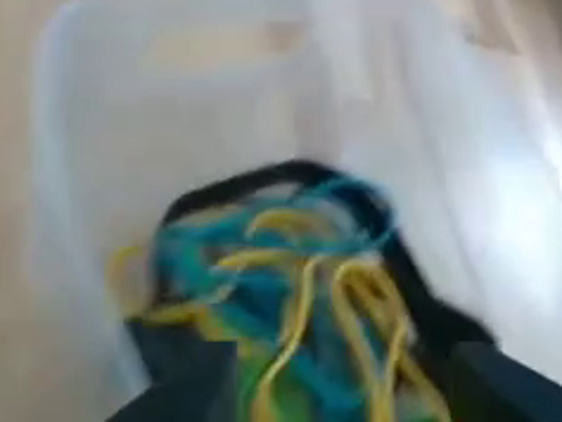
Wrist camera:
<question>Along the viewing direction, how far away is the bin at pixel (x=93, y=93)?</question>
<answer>about 27.5 centimetres</answer>
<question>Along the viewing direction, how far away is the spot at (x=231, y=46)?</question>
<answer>about 31.7 centimetres</answer>
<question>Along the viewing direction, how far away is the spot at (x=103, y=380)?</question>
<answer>about 22.2 centimetres</answer>
